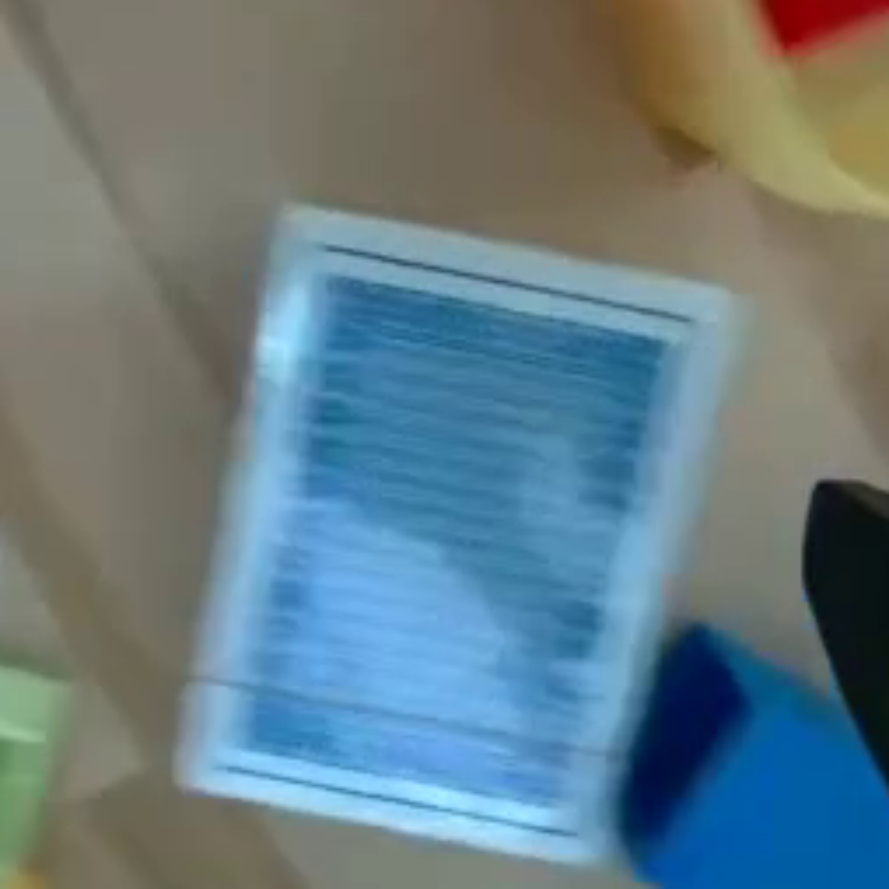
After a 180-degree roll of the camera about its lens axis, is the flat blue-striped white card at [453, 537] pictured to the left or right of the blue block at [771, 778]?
right
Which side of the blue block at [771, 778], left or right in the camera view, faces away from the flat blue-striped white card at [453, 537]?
right
